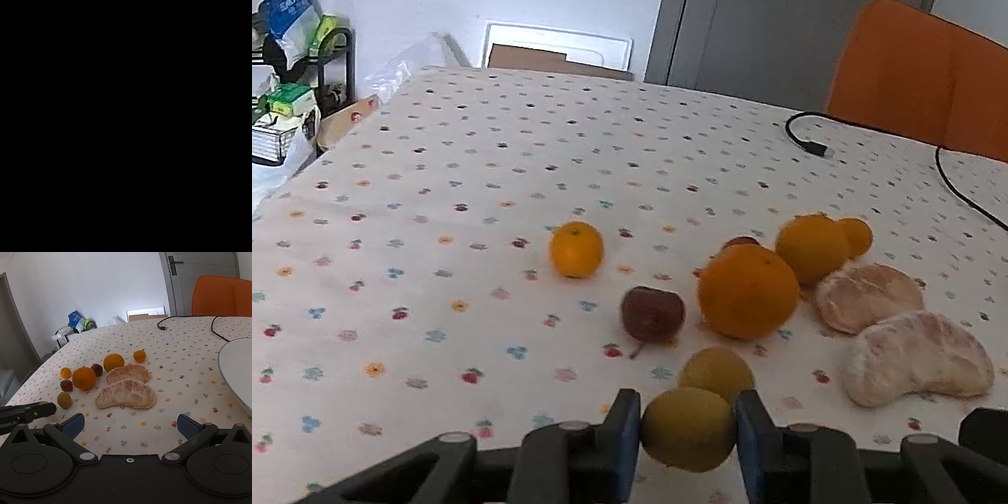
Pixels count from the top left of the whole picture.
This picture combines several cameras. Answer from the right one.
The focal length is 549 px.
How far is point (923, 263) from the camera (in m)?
0.339
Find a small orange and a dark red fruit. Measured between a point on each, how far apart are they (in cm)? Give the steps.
Small orange: pixel (576, 249), depth ≈ 23.8 cm
Dark red fruit: pixel (653, 313), depth ≈ 21.4 cm
Difference across the image ≈ 4.4 cm
Depth difference = 23.8 - 21.4 = 2.4 cm
Total distance = sqrt(difference across the image^2 + depth difference^2) = sqrt(4.4^2 + 2.4^2) = 5.0 cm
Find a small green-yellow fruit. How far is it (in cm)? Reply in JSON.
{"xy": [688, 430], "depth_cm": 13.4}
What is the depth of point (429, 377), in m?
0.180
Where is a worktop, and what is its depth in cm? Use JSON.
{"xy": [404, 239], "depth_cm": 23.8}
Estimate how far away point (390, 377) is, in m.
0.174
